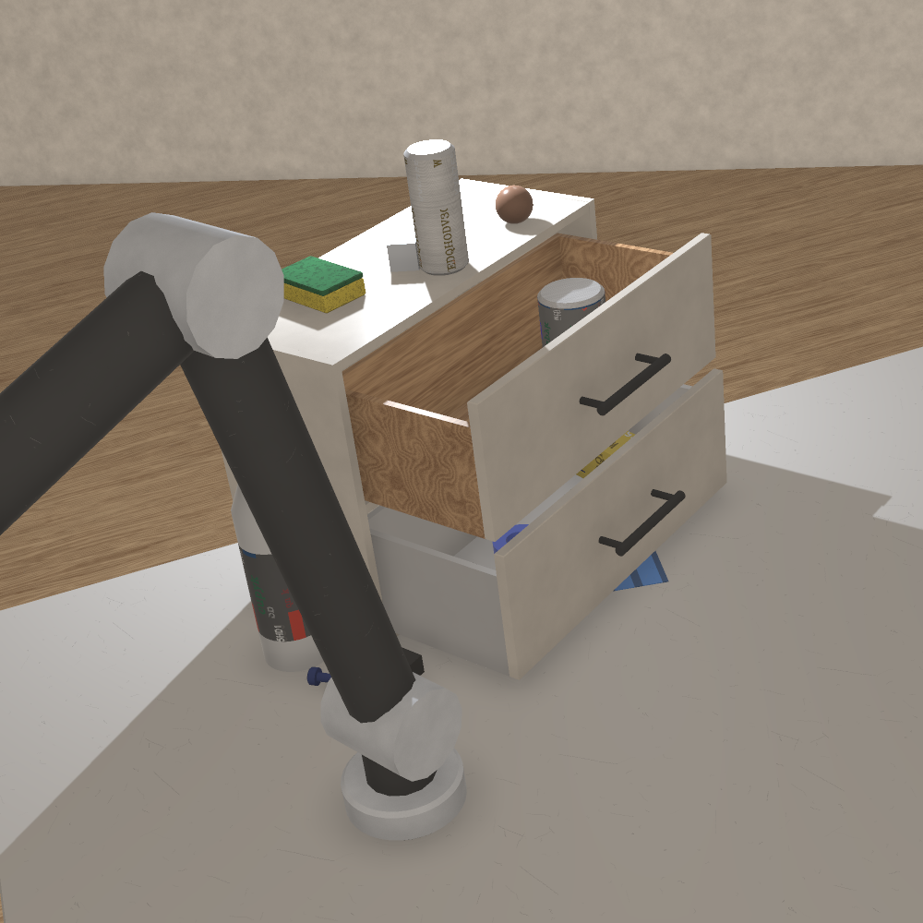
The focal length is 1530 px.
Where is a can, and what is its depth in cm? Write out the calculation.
Location: (437, 207)
Edge pixels: (427, 140), (446, 274)
Size in pixels = sqrt((446 - 427)^2 + (274 - 140)^2) = 135 px
Real size: about 14.0 cm
Depth = focal length * real size / size in pixels = 1530 * 14.0 / 135 = 158.7 cm
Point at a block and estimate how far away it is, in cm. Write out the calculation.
Location: (402, 252)
Edge pixels: (399, 233), (405, 271)
Size in pixels = sqrt((405 - 399)^2 + (271 - 233)^2) = 38 px
Real size: about 4.1 cm
Depth = focal length * real size / size in pixels = 1530 * 4.1 / 38 = 165.1 cm
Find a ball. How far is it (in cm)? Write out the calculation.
Location: (514, 204)
Edge pixels: (495, 204), (533, 204)
Size in pixels = 533 - 495 = 38 px
Real size: about 4.2 cm
Depth = focal length * real size / size in pixels = 1530 * 4.2 / 38 = 169.1 cm
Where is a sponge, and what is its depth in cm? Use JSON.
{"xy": [321, 284], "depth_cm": 157.7}
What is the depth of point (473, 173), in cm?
501.6
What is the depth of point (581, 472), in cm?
186.2
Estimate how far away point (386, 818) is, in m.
1.372
